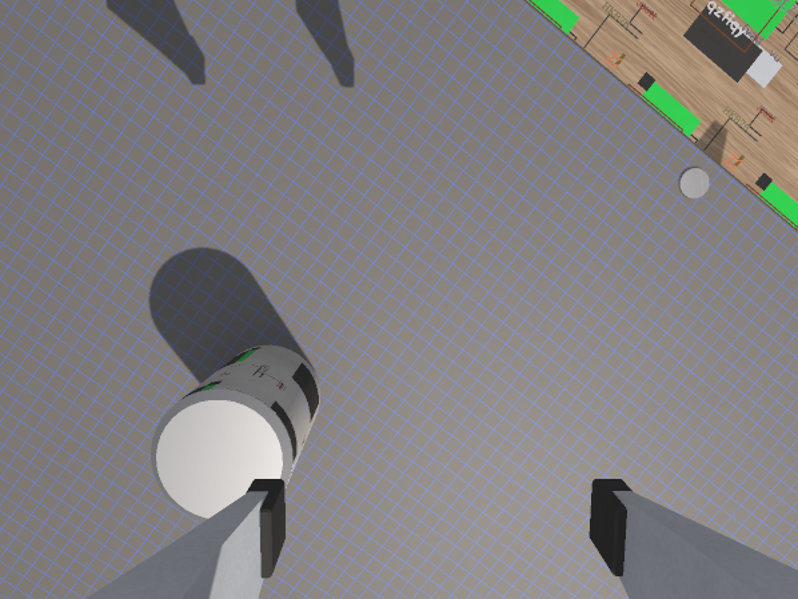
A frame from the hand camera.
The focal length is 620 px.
For the fingers to line up with the can seen at (235, 430), the hand should shift 0.084 meters left.
The spot at (494, 224) lies ahead of the gripper tips, along the gripper axis, by 0.269 meters.
The horizontal offset in the image from the tool tip to the spot at (609, 228) is 0.128 meters right.
To reach the coin seen at (694, 183), the hand has to go right.
To grasp the spot at (46, 299), the jaws have to slide left.
You point straight at the spot at (494, 224) after moving 0.053 meters right and 0.066 meters up.
Along the gripper's pointing direction, the can seen at (235, 430) lies ahead of the fingertips by 0.146 meters.
